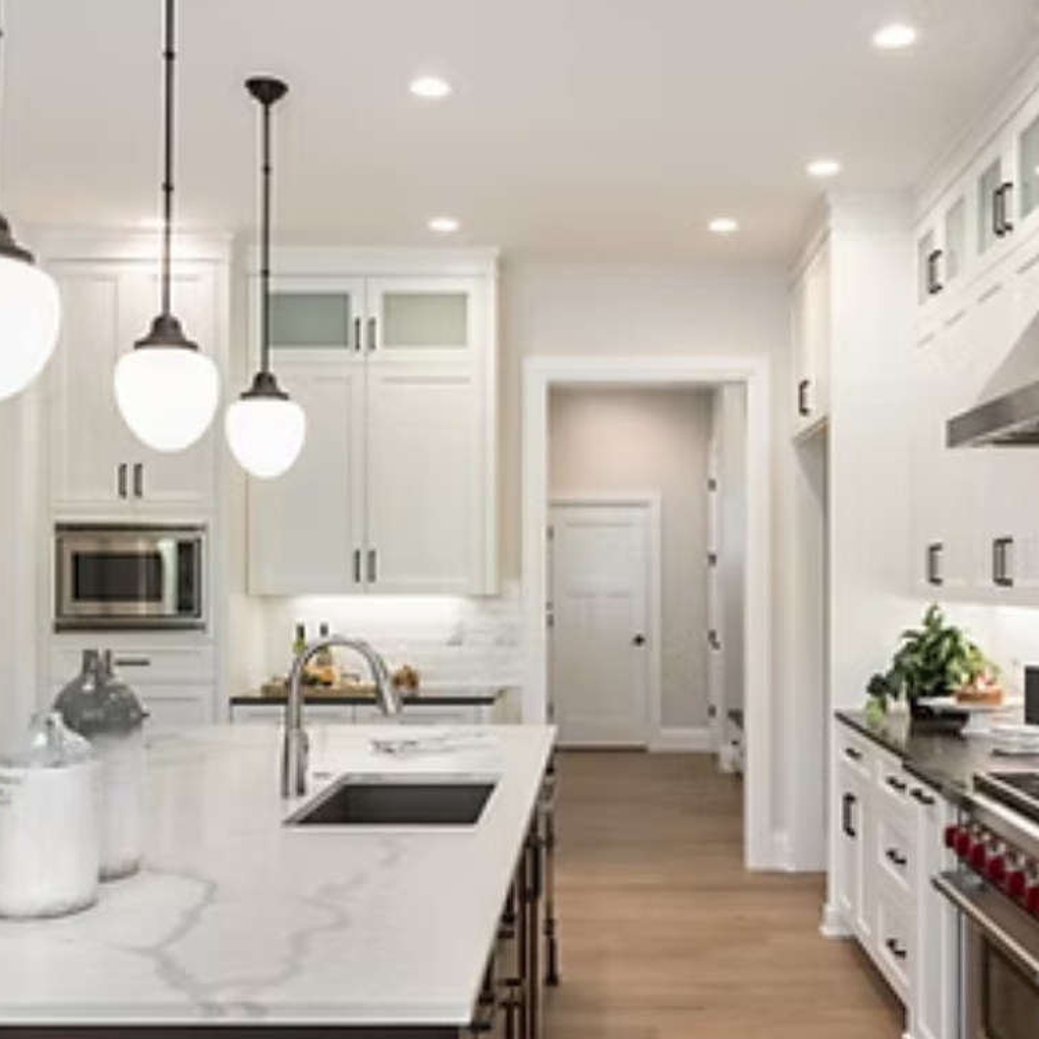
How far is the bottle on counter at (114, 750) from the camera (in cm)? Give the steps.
Endpoints: (82, 655), (140, 866)
True size ≈ 36.8 cm
Size in pixels = √((140 − 82)² + (866 − 655)²) = 219 px
Focal length ≈ 1270 px
Distance from the camera = focal length × true size / size in pixels = 1270 × 36.8 / 219 = 213.4 cm
